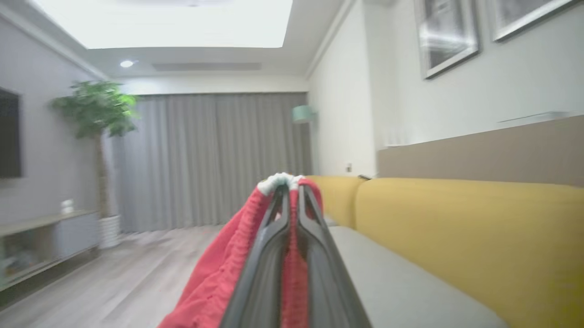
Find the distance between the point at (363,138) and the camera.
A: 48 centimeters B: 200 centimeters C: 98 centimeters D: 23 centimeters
B

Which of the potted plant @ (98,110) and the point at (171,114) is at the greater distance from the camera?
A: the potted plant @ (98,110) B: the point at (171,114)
B

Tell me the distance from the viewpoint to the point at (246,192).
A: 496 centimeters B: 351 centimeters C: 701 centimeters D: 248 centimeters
B

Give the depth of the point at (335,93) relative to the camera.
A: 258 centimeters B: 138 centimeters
A

